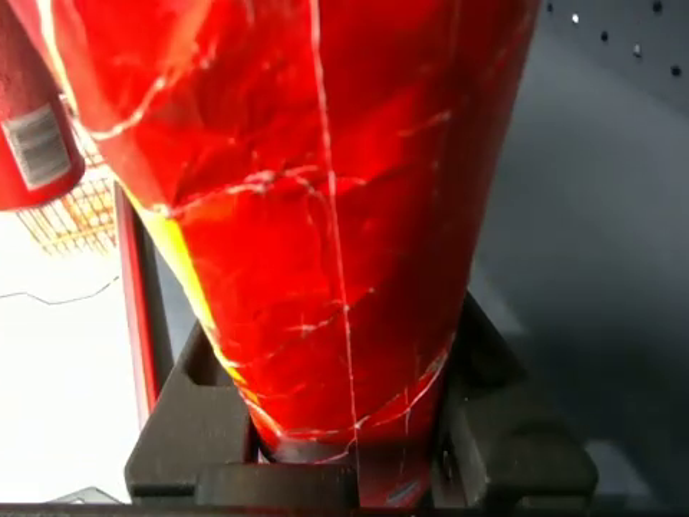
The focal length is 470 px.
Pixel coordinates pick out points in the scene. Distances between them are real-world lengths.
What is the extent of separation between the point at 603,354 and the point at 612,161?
0.115 metres

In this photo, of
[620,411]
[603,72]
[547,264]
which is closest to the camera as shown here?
[620,411]

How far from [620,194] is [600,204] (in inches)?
0.52

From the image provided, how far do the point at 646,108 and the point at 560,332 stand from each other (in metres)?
0.148

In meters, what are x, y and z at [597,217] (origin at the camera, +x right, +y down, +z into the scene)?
(0.120, -0.019, 0.235)

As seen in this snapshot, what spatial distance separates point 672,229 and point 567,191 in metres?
0.046

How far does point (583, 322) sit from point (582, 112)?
0.144m

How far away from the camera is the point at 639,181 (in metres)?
0.247

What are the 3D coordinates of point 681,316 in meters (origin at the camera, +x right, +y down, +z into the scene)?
(0.134, 0.023, 0.201)

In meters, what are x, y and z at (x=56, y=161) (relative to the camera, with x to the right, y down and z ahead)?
(-0.133, -0.045, 0.206)

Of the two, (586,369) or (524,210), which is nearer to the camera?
(586,369)

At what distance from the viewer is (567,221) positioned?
23.4cm

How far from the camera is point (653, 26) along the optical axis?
248mm

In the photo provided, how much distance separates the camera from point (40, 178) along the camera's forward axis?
0.203m

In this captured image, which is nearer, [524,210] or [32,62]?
[32,62]

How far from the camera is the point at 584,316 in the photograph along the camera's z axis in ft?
0.666

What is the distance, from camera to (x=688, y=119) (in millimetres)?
248

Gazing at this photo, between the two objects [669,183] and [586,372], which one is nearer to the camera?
[586,372]

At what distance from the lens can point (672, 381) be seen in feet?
0.606

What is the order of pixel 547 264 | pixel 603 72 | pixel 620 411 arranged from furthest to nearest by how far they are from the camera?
pixel 603 72, pixel 547 264, pixel 620 411

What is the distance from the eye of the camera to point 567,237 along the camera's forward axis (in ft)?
0.747

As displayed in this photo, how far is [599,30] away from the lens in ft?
0.903
